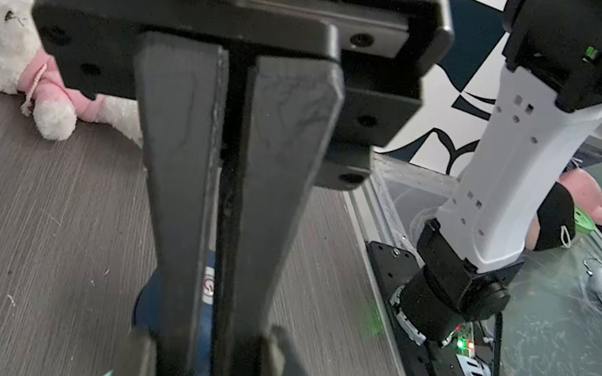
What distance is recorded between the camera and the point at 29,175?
47.3 cm

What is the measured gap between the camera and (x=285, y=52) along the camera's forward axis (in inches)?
3.73

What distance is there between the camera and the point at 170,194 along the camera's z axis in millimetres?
89

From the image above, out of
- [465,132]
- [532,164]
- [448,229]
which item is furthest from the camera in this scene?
[465,132]

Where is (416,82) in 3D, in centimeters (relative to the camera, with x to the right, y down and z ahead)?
(2.9, -2.6, 12.5)

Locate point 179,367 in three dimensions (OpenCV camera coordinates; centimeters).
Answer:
(-2.3, 3.1, 9.0)

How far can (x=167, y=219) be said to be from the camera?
8.9 cm

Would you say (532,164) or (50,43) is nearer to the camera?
(50,43)

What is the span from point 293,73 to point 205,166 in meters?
0.03

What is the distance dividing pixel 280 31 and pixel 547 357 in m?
0.72

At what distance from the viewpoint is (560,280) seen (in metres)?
0.87

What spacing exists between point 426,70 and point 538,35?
0.932 ft

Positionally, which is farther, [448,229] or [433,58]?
[448,229]

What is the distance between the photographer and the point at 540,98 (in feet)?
1.27

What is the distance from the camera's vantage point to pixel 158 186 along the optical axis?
0.09 metres

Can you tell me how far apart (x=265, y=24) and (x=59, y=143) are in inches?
20.57

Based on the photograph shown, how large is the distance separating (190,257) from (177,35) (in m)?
0.04

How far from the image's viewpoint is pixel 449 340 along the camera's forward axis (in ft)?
2.05

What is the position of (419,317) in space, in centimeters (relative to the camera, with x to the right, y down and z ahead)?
(12.3, 12.9, 59.2)

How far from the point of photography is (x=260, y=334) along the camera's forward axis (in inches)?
3.62

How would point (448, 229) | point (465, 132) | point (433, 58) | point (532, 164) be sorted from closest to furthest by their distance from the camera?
point (433, 58) < point (532, 164) < point (448, 229) < point (465, 132)

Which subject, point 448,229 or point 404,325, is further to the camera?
point 404,325

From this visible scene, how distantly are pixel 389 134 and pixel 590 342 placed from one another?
768 millimetres
